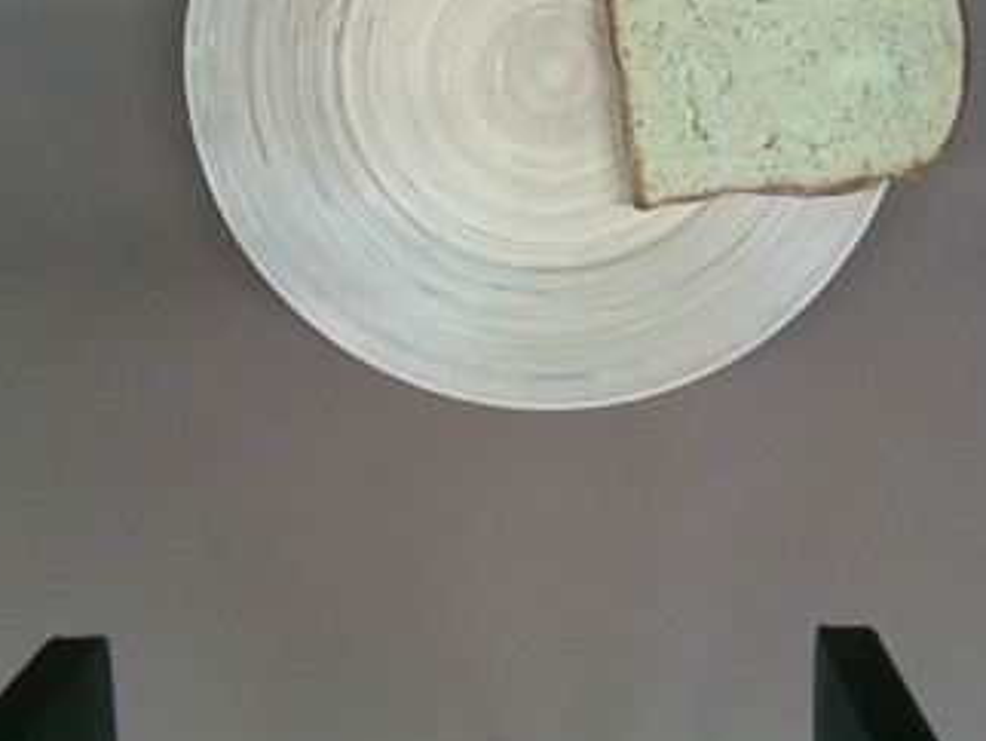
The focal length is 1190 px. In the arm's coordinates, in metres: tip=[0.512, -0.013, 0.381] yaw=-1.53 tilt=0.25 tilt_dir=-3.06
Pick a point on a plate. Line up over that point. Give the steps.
Plate: at (448, 71)
Spot straight below the gripper: (510, 60)
Error right in the image ≈ -0.027 m
Error up in the image ≈ -0.004 m
Image right, in the arm's axes = (cos(yaw), sin(yaw)) = (cos(-1.53), sin(-1.53)) = (0.041, -0.999)
Image up, in the arm's axes = (-sin(yaw), cos(yaw)) = (0.999, 0.041)
Move = error right × image right + error up × image up = -0.027 × (0.041, -0.999) + (-0.004) × (0.999, 0.041) = (-0.005, 0.027) m
Target = tip + move = (0.512, -0.013) + (-0.005, 0.027) = (0.507, 0.014) m
Length of the move = √((-0.005)² + 0.027²) = 0.027 m
Already lined up (within 0.02 m)? 0.027 ≥ 0.02, so no
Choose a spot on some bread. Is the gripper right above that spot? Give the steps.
Bread: at (788, 59)
Spot straight below the gripper: (510, 60)
Error right in the image ≈ 0.114 m
Error up in the image ≈ 0.006 m
Image right, in the arm's axes = (cos(yaw), sin(yaw)) = (cos(-1.53), sin(-1.53)) = (0.041, -0.999)
Image up, in the arm's axes = (-sin(yaw), cos(yaw)) = (0.999, 0.041)
Move = error right × image right + error up × image up = 0.114 × (0.041, -0.999) + 0.006 × (0.999, 0.041) = (0.011, -0.114) m
Target = tip + move = (0.512, -0.013) + (0.011, -0.114) = (0.523, -0.127) m
Length of the move = √(0.011² + (-0.114)²) = 0.115 m
Lined up (within 0.02 m)? 0.115 ≥ 0.02, so no
